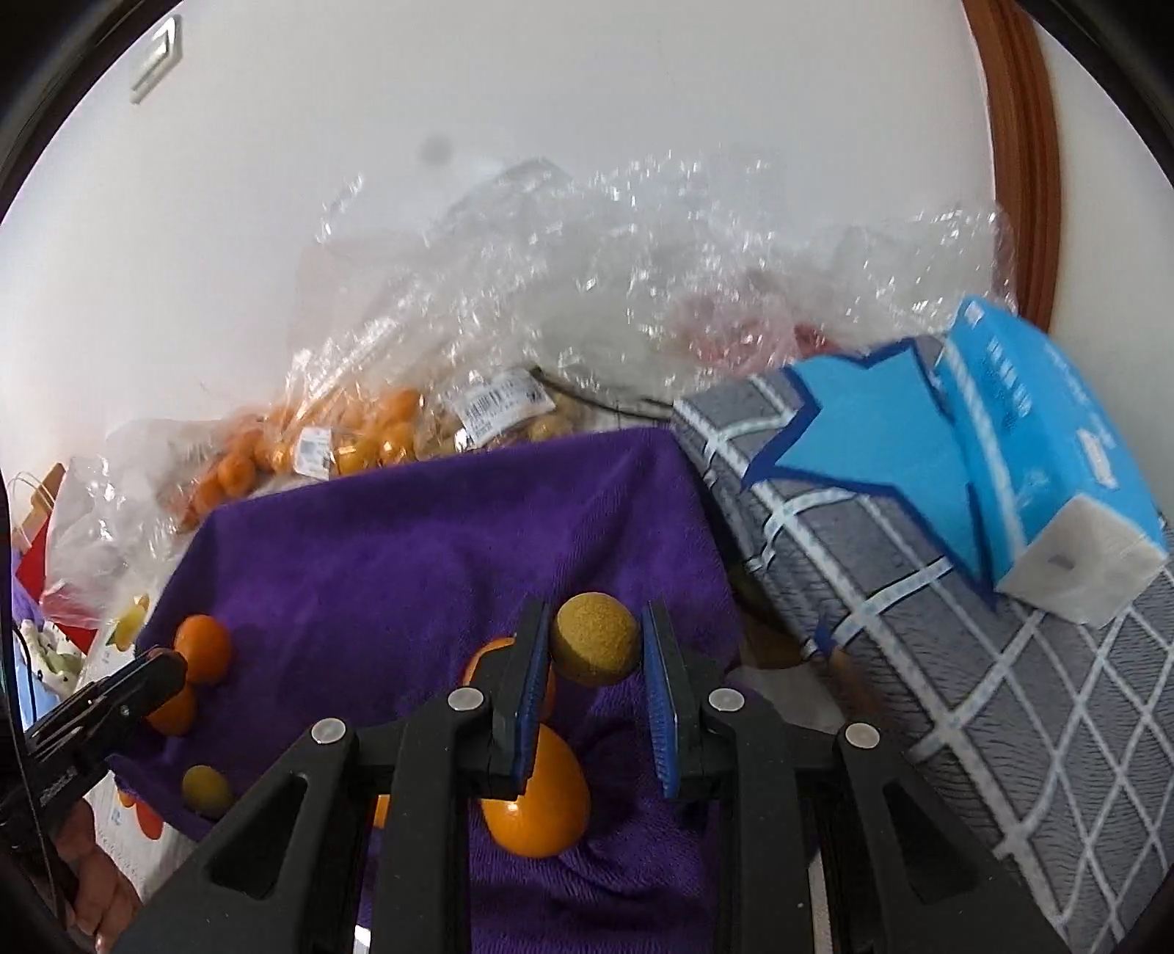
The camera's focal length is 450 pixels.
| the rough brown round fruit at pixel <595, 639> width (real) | 2 cm |
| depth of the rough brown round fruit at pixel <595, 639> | 10 cm |
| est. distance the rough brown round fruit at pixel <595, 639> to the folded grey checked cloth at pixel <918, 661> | 9 cm |
